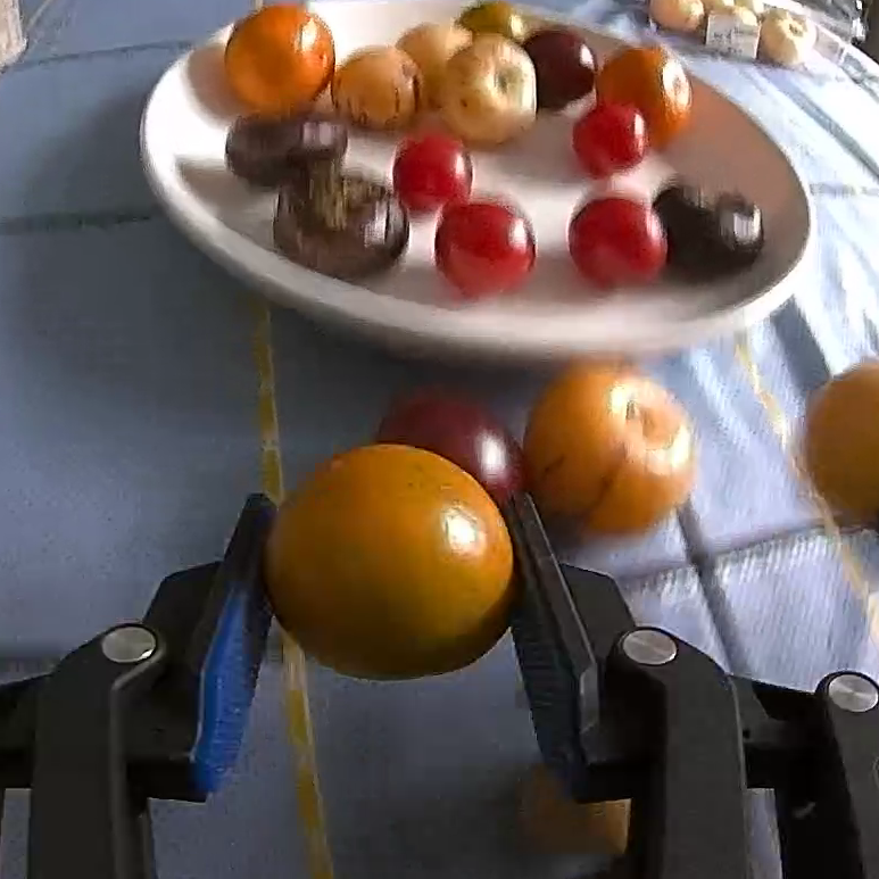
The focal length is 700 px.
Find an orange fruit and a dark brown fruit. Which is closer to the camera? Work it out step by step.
Orange fruit: at (390, 555), depth ≈ 9.0 cm
Dark brown fruit: at (264, 149), depth ≈ 22.1 cm
Depths: 9.0 < 22.1
Answer: orange fruit
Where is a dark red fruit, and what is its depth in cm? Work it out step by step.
Location: (454, 426)
Opposite edges: (392, 404), (523, 470)
Size in pixels = √((523 - 392)² + (470 - 404)²) = 147 px
Actual size ≈ 3.2 cm
Distance = focal length · actual size / size in pixels = 700 · 3.2 / 147 = 15.2 cm
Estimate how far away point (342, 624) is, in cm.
9.0
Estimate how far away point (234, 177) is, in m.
0.24
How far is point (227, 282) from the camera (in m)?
0.22
